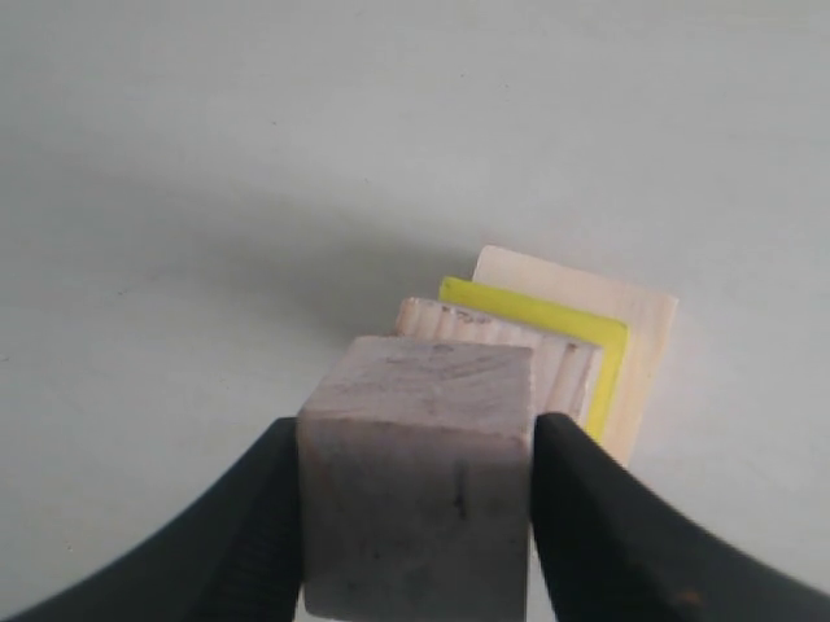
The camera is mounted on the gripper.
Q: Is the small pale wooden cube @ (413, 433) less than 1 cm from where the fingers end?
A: no
